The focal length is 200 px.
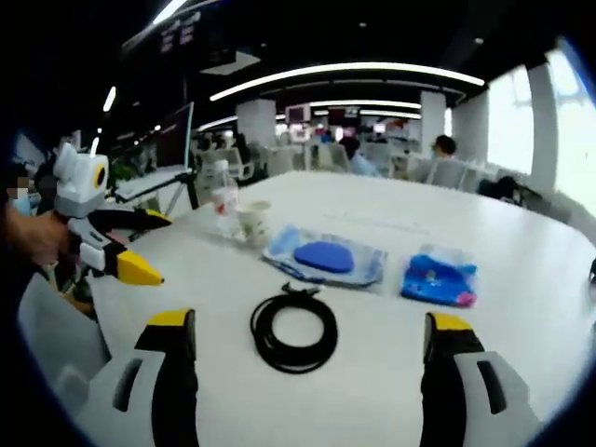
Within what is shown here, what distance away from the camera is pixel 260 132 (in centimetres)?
524.5

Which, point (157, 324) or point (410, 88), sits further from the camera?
point (410, 88)

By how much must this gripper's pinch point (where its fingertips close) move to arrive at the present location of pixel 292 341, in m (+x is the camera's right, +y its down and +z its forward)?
(-0.027, 0.080, 0.076)

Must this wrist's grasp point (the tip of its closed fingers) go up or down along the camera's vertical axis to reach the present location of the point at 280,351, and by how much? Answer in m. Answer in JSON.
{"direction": "down", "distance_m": 0.083}

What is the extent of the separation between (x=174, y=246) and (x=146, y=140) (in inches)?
234.29

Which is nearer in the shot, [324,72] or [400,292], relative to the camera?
[400,292]

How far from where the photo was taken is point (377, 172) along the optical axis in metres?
2.206

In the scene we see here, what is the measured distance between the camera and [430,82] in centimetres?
316.7

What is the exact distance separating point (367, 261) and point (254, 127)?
5.949 meters

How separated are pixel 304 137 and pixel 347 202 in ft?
10.535

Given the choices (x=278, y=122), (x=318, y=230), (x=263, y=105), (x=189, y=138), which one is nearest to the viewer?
(x=318, y=230)

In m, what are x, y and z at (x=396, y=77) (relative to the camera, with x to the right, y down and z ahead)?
(2.208, -3.673, 3.458)

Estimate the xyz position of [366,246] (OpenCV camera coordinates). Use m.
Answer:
(0.116, 0.038, 0.371)

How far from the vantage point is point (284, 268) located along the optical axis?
324mm

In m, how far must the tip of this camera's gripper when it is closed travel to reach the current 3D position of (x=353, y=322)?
0.128

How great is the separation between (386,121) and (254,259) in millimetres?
6054

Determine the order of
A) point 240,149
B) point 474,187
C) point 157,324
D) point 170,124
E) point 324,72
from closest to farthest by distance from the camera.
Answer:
point 157,324 → point 170,124 → point 474,187 → point 240,149 → point 324,72

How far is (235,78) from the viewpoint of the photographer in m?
3.607

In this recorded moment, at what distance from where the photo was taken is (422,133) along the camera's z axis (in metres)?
4.353

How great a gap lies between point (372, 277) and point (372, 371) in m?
0.145

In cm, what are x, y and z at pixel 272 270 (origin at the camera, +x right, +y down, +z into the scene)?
(-5.9, 7.6, 33.1)

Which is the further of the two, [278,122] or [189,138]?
[278,122]

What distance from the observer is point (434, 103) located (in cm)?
380.1

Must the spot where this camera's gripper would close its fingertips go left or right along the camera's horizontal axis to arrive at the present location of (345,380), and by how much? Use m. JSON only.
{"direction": "right", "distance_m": 0.029}

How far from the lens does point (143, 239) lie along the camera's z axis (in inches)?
17.22

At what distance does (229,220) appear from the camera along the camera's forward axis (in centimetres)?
41.2

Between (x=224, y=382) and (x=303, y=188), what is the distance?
73.3 cm
